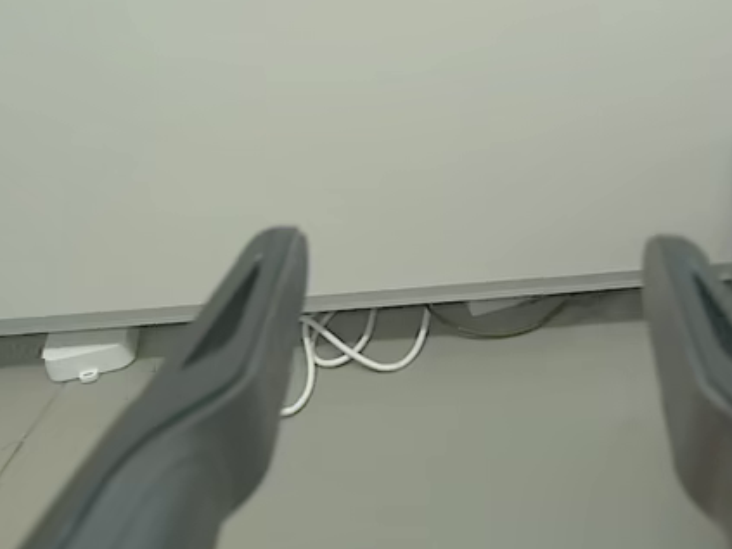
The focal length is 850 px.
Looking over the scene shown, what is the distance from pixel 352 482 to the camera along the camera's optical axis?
767mm

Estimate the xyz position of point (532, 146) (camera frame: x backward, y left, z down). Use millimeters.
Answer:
(-737, -147, -115)

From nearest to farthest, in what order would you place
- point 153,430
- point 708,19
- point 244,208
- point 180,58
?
point 153,430 < point 708,19 < point 180,58 < point 244,208

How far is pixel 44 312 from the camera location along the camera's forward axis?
36.75 inches

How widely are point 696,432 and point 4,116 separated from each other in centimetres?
81.7

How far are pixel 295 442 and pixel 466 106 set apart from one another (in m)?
0.35

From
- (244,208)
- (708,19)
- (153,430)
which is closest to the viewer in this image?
(153,430)

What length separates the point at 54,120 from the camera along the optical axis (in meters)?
0.79

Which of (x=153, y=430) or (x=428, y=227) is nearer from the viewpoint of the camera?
(x=153, y=430)

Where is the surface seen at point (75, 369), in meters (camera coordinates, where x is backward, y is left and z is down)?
(-0.962, 0.308, 0.099)

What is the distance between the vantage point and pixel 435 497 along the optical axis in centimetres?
73.4

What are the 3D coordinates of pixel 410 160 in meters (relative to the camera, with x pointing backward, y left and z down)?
(-0.764, -0.040, -0.104)

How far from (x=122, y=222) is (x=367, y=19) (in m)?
0.32

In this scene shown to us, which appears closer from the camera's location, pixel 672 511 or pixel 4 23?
pixel 672 511

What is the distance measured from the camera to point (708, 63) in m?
0.67

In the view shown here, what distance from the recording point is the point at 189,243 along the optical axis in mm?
853

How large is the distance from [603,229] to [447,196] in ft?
0.50

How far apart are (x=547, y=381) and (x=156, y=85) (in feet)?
1.48

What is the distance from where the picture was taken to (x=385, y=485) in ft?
2.48

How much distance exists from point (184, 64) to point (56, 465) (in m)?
0.40

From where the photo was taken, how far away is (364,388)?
0.86 meters

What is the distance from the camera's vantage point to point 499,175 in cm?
76.1
